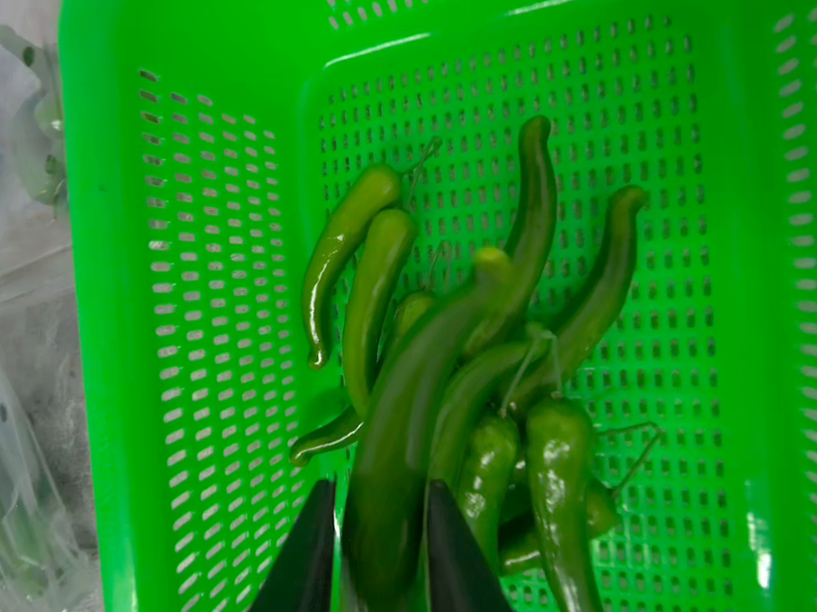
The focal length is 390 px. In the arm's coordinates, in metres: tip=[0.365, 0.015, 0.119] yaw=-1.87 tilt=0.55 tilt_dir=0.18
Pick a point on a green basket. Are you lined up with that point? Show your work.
Green basket: at (117, 232)
Where the gripper would land: (395, 500)
Error right in the picture ≈ -0.098 m
Error up in the picture ≈ 0.065 m
Picture right, in the arm's axes = (cos(yaw), sin(yaw)) = (cos(-1.87), sin(-1.87)) = (-0.295, -0.956)
Picture up, in the arm's axes = (-sin(yaw), cos(yaw)) = (0.956, -0.295)
Move = error right × picture right + error up × picture up = -0.098 × (-0.295, -0.956) + 0.065 × (0.956, -0.295) = (0.091, 0.075) m
New position = tip + move = (0.365, 0.015) + (0.091, 0.075) = (0.456, 0.090) m
Length of the move = √(0.091² + 0.075²) = 0.118 m
Lined up (within 0.02 m)? 0.118 ≥ 0.02, so no
